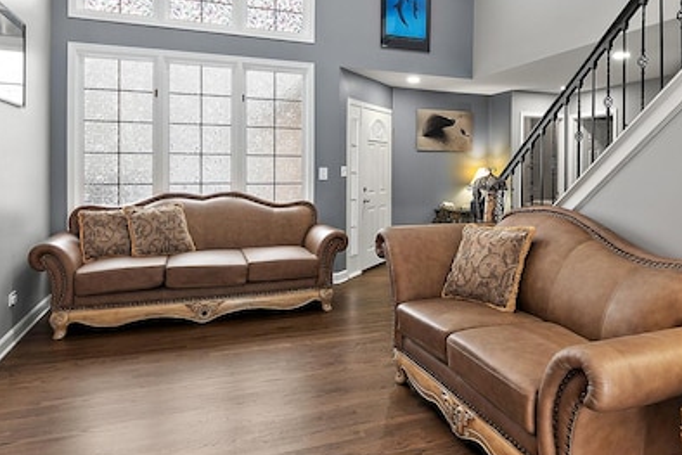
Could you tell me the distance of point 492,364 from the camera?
202 centimetres

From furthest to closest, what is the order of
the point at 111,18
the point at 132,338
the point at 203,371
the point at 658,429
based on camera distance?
1. the point at 111,18
2. the point at 132,338
3. the point at 203,371
4. the point at 658,429

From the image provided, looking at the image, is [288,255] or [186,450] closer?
[186,450]

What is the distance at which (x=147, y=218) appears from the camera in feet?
15.3

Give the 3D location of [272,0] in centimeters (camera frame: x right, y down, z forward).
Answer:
(-68, -232, 527)

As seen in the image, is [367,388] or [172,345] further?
[172,345]

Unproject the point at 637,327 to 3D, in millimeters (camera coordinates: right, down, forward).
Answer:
(1164, 392, 1952)

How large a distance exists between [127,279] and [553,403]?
3.40m

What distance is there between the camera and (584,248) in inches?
98.1

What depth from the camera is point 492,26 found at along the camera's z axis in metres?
5.52

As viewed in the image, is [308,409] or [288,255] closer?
[308,409]

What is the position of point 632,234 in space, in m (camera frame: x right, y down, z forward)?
(1.48, 0.04, 2.50)

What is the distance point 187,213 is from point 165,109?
3.38 feet

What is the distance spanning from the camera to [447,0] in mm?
5788

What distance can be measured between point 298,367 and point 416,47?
3884 mm

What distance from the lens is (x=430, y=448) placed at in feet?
7.69

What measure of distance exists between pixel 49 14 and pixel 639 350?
5.20 m

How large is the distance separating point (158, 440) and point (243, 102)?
350 cm

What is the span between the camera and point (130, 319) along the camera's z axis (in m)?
4.27

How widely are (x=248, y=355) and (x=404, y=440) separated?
1.52 m

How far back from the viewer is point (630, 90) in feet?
17.6

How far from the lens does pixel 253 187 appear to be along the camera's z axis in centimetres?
545

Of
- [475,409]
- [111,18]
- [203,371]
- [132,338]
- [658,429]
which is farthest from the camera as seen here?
[111,18]
